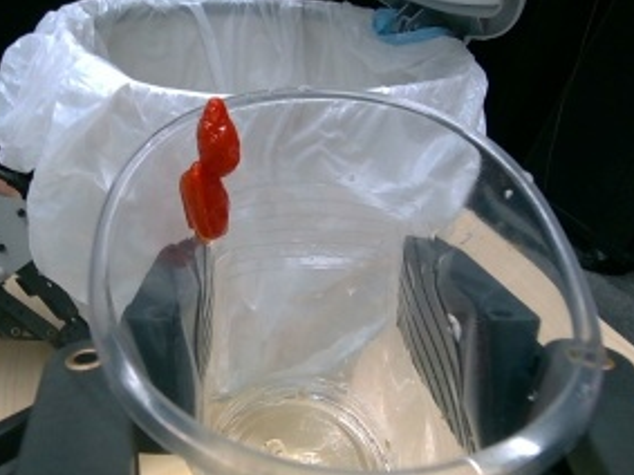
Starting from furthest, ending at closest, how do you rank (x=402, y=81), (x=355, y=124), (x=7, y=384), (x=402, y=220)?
(x=7, y=384) > (x=402, y=81) > (x=402, y=220) > (x=355, y=124)

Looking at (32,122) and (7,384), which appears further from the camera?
(7,384)

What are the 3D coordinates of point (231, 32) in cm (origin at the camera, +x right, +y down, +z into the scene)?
(-6.0, -14.3, 33.6)

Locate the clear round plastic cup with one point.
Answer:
(337, 310)

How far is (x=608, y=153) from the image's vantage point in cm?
154.4

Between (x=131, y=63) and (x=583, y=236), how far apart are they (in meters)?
1.724

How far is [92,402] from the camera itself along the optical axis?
0.198ft

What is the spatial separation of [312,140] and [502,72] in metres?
1.458

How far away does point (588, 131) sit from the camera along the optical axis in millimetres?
1551

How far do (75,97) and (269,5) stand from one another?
20.3 cm

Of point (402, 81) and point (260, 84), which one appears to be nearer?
point (402, 81)

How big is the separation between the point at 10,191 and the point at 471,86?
256mm

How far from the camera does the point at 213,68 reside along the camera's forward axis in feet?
1.127

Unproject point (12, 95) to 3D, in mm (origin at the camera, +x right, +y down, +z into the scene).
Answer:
(-158, -74, 236)

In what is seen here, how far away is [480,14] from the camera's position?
253 millimetres

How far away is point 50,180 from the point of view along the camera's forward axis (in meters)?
0.191

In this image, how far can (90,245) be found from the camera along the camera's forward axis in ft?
0.695

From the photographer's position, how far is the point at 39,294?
0.309m
